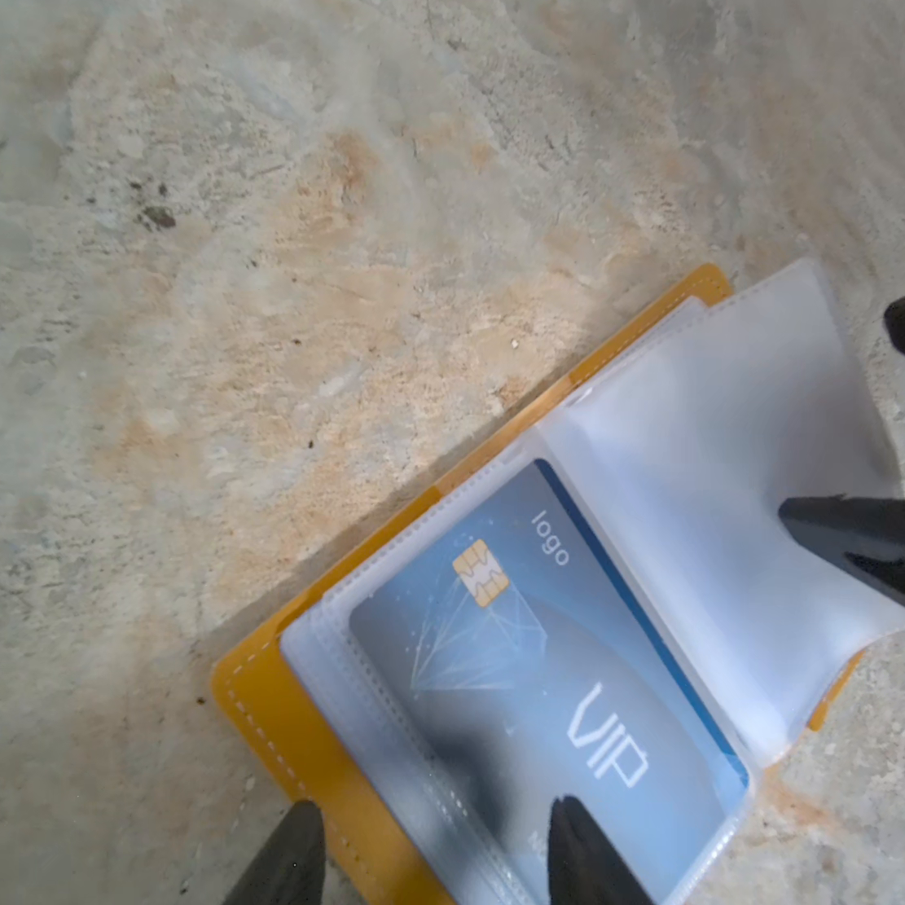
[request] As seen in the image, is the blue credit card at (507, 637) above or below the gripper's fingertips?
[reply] Above
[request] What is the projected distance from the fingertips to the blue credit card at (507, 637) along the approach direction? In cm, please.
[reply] 2.9 cm
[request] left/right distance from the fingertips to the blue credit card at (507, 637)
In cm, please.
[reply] Right: 1.6 cm
